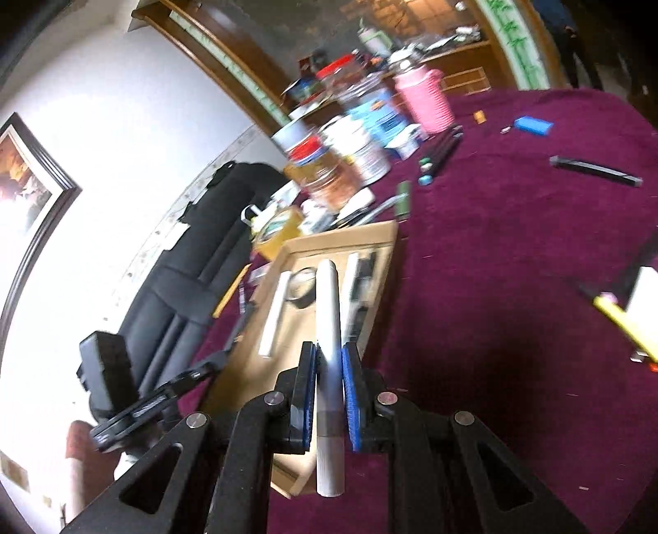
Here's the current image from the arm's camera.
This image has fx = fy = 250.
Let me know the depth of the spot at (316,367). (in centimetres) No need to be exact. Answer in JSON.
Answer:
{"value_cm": 11}
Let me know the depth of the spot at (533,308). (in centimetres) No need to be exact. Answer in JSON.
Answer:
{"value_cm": 16}
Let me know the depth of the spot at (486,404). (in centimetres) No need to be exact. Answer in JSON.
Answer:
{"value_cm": 15}
